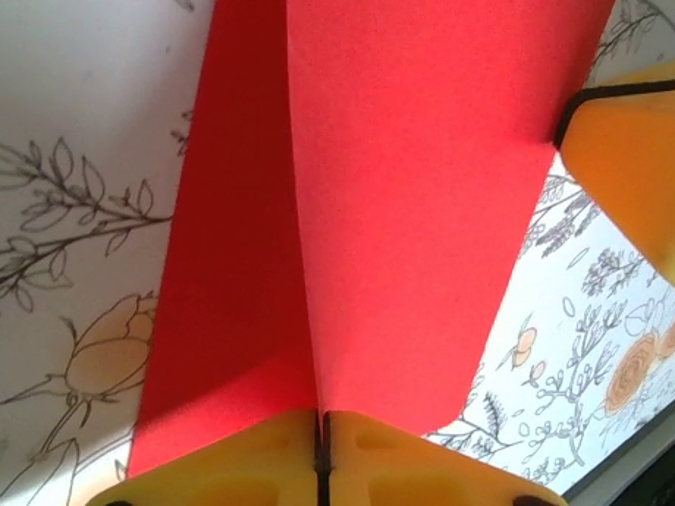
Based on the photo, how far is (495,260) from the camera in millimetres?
145

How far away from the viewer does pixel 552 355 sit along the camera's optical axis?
19.4cm

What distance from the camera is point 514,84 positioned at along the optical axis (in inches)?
4.76

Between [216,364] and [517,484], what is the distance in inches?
2.09

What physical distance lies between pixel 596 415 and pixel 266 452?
21.3 centimetres

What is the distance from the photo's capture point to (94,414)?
90 mm

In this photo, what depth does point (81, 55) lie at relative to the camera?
2.68 inches

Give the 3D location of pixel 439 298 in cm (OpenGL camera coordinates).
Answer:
(2.4, -1.1, -13.6)

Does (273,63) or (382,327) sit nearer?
(273,63)

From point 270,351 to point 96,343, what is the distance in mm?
31

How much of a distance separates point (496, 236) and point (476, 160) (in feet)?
0.082

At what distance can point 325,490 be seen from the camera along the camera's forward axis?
0.222 feet

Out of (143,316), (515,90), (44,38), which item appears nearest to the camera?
(44,38)

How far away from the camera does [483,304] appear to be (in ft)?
0.491

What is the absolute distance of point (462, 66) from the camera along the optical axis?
0.360 ft

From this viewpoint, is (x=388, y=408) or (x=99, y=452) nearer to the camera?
(x=99, y=452)

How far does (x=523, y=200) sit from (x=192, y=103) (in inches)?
3.56

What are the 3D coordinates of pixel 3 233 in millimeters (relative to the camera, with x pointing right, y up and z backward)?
(-43, 2, -71)

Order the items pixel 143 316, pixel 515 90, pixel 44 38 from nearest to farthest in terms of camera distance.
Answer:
pixel 44 38
pixel 143 316
pixel 515 90

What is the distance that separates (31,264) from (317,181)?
47 mm

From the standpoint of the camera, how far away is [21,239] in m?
0.072

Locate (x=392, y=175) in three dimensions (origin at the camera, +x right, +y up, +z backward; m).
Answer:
(0.010, 0.015, -0.110)

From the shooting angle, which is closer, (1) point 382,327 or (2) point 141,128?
(2) point 141,128
